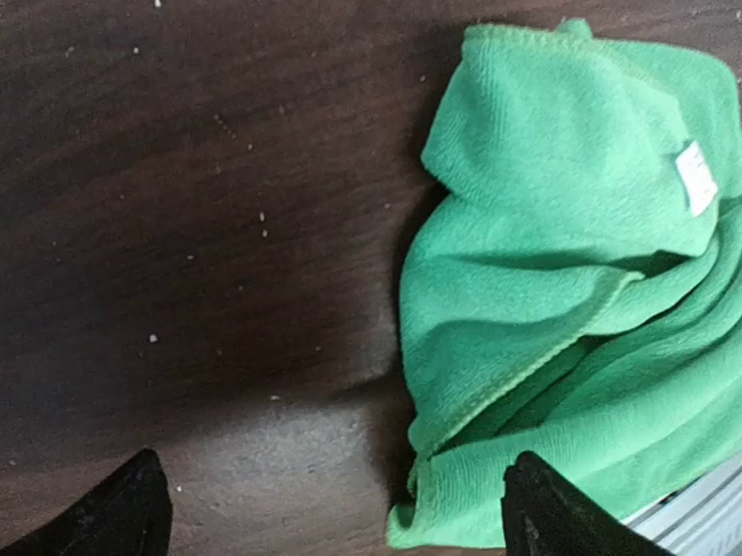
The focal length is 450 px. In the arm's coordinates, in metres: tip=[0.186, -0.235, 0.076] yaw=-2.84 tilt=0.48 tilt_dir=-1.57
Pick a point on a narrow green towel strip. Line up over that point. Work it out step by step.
Narrow green towel strip: at (574, 283)
Spot straight below the gripper: (309, 402)
Offset right in the image ≈ 0.089 m
Offset up in the image ≈ 0.043 m
Image right, in the arm's axes = (cos(yaw), sin(yaw)) = (cos(-2.84), sin(-2.84)) = (-0.955, -0.297)
Image up, in the arm's axes = (-sin(yaw), cos(yaw)) = (0.297, -0.955)
Move = offset right × image right + offset up × image up = 0.089 × (-0.955, -0.297) + 0.043 × (0.297, -0.955) = (-0.072, -0.067) m
Target = tip + move = (0.186, -0.235) + (-0.072, -0.067) = (0.114, -0.302) m
Length of the move = √((-0.072)² + (-0.067)²) = 0.098 m
Lined up before the move (within 0.02 m)? 0.098 ≥ 0.02, so no
